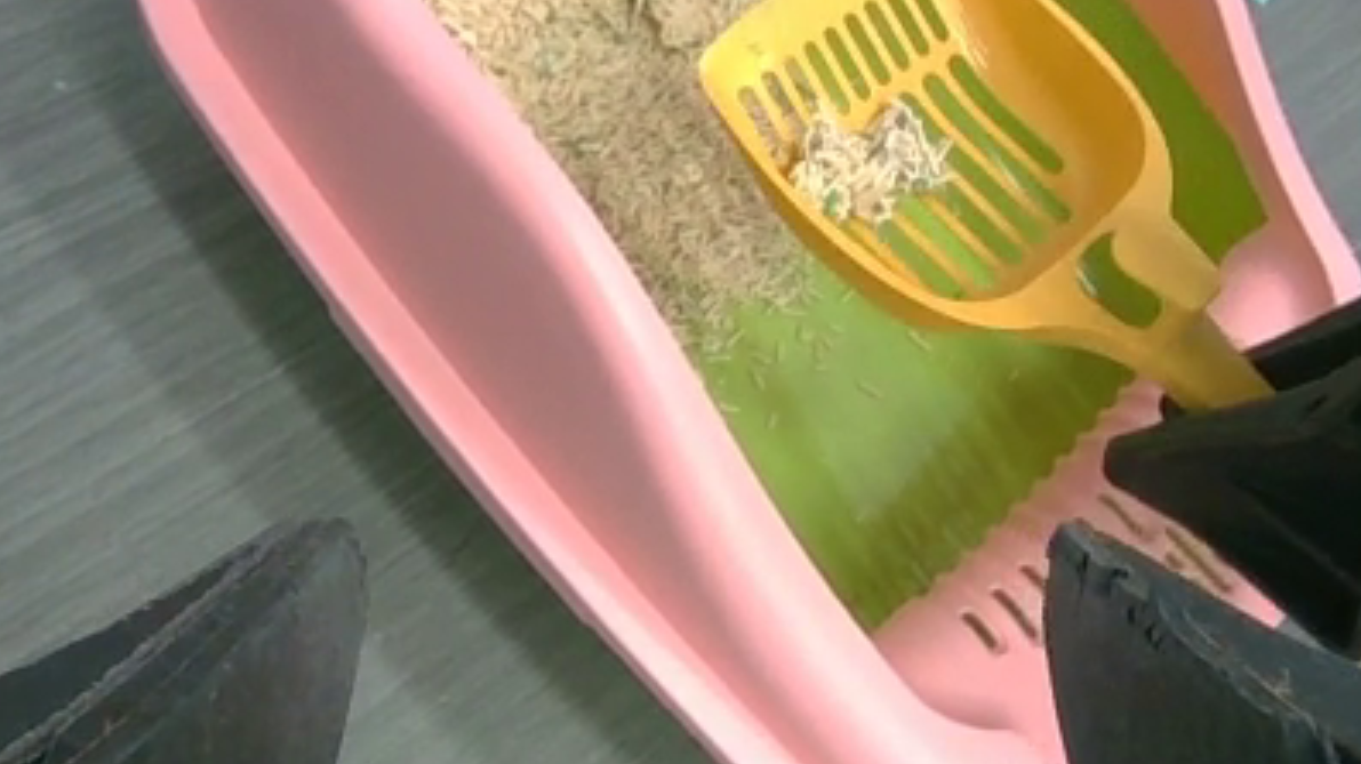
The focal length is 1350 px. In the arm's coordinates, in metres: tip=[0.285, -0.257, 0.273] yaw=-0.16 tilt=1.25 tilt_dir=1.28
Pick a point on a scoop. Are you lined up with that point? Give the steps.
Scoop: pixel (937, 125)
Spot straight below the gripper: (376, 745)
Gap right in the image ≈ 0.121 m
Gap up in the image ≈ 0.157 m
Image right, in the arm's axes = (cos(yaw), sin(yaw)) = (cos(-0.16), sin(-0.16)) = (0.987, -0.159)
Image up, in the arm's axes = (-sin(yaw), cos(yaw)) = (0.159, 0.987)
Move = gap right × image right + gap up × image up = 0.121 × (0.987, -0.159) + 0.157 × (0.159, 0.987) = (0.144, 0.136) m
Target = tip + move = (0.285, -0.257) + (0.144, 0.136) = (0.429, -0.121) m
Length of the move = √(0.144² + 0.136²) = 0.198 m
Lined up (within 0.02 m)? 0.198 ≥ 0.02, so no
